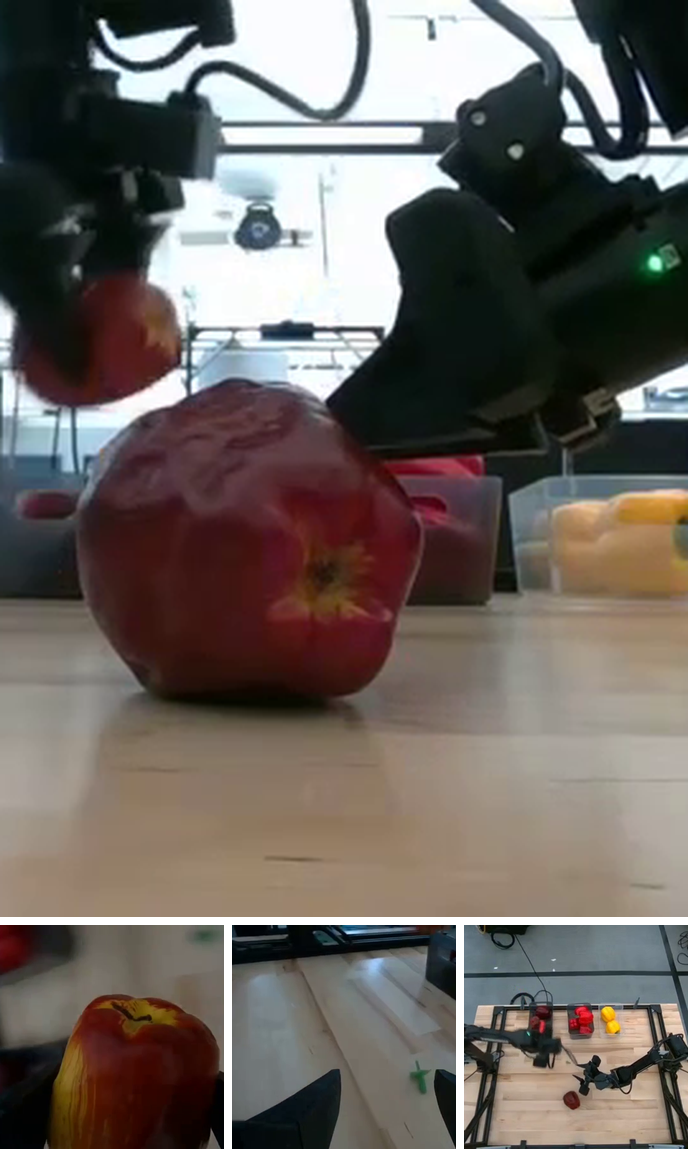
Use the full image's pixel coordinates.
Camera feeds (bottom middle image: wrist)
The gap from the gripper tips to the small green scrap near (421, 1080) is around 10.3 centimetres.
